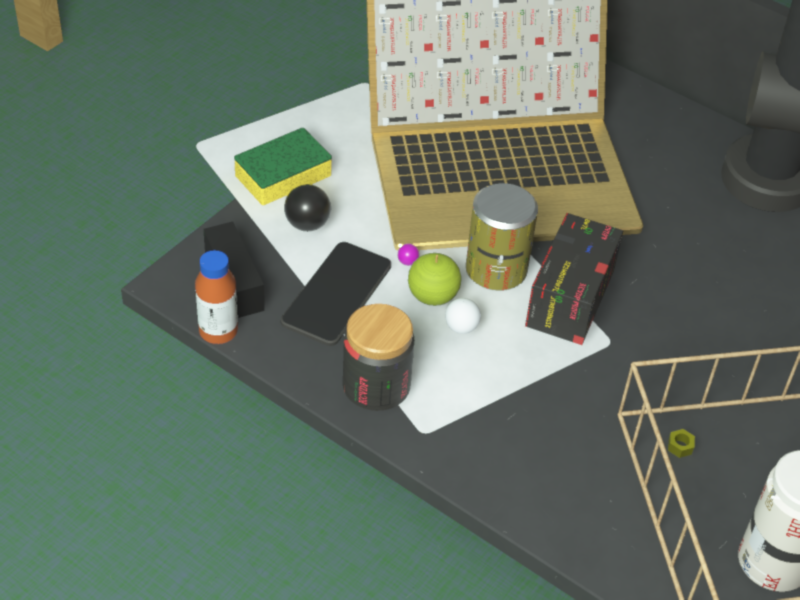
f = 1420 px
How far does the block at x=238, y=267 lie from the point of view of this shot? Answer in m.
Around 1.61 m

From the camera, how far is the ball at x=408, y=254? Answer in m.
Around 1.67 m

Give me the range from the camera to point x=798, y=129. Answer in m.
Around 1.70 m

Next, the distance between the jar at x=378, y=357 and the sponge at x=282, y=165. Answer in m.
Around 0.37 m

